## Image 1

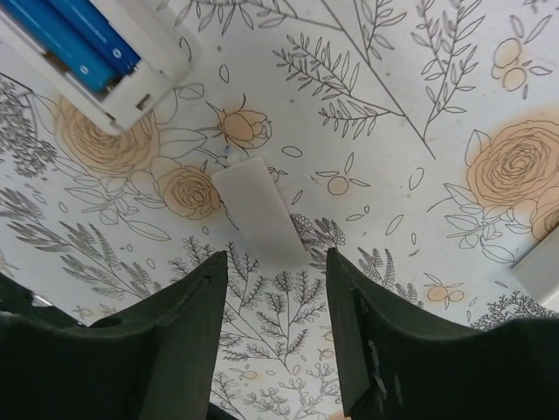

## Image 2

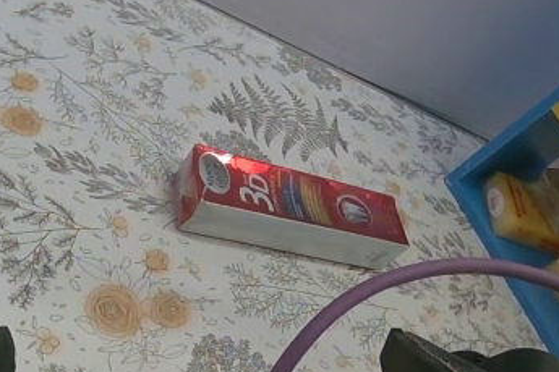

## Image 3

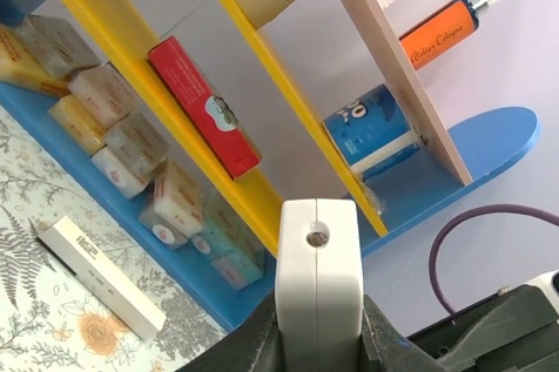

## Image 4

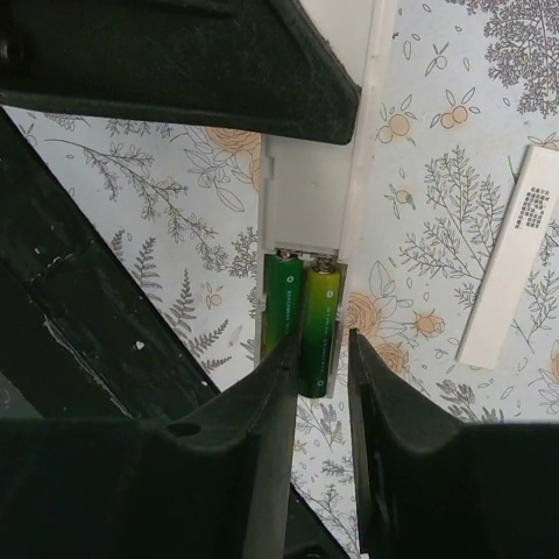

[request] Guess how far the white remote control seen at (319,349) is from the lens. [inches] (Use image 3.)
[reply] 4.3 in
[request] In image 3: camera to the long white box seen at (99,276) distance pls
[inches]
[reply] 18.2 in
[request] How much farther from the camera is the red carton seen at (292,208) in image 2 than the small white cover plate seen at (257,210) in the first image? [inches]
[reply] 13.5 in
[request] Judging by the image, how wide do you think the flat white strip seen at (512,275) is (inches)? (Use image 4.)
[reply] 1.1 in
